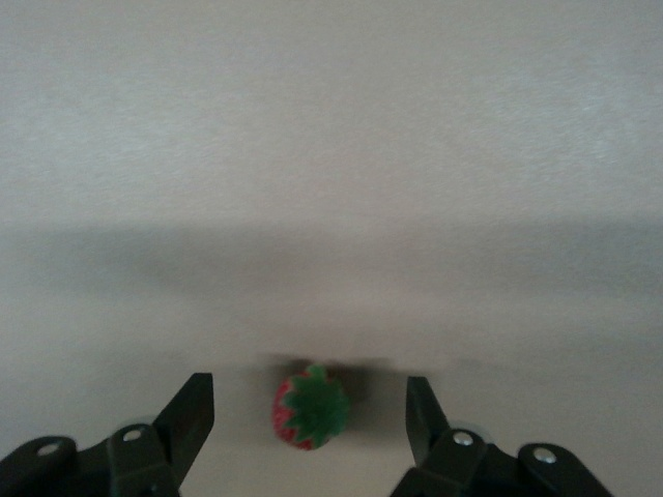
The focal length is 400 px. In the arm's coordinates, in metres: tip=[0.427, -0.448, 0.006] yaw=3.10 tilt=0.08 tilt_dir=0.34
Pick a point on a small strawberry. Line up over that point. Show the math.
Small strawberry: at (310, 408)
Where the gripper would land: (309, 404)
Gap right in the picture ≈ 0.002 m
Gap up in the picture ≈ 0.002 m
Picture right, in the arm's axes = (cos(yaw), sin(yaw)) = (cos(3.10), sin(3.10)) = (-0.999, 0.042)
Picture up, in the arm's axes = (-sin(yaw), cos(yaw)) = (-0.042, -0.999)
Move = gap right × picture right + gap up × picture up = 0.002 × (-0.999, 0.042) + 0.002 × (-0.042, -0.999) = (-0.002, -0.002) m
Target = tip + move = (0.427, -0.448) + (-0.002, -0.002) = (0.425, -0.450) m
Distance to move = √((-0.002)² + (-0.002)²) = 0.003 m
Lined up already (within 0.02 m)? 0.003 < 0.02, so yes
